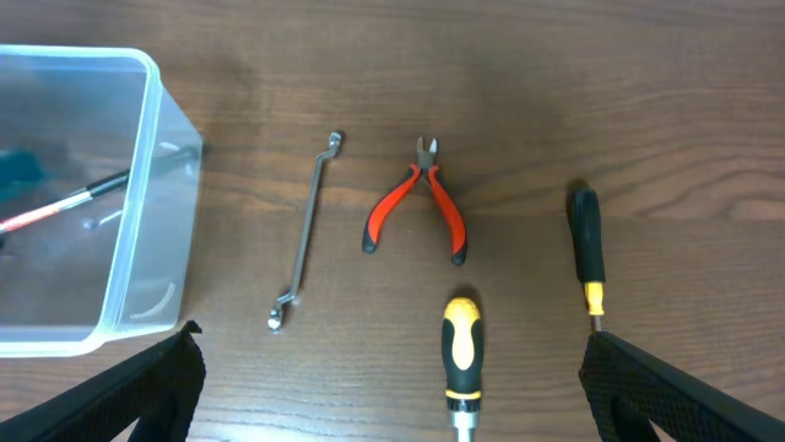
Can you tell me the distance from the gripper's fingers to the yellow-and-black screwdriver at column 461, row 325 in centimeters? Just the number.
19.1
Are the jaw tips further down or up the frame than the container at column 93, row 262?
Down.
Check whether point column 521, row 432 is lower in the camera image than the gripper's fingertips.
Yep.
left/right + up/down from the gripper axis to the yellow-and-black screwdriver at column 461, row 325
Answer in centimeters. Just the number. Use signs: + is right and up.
(4.9, -11.0)
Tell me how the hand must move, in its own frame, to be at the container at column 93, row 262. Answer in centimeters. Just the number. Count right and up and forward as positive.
(-23.3, -8.8, 19.4)
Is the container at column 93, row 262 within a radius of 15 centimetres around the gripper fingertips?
Nope.
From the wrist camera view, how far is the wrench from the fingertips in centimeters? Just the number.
22.2
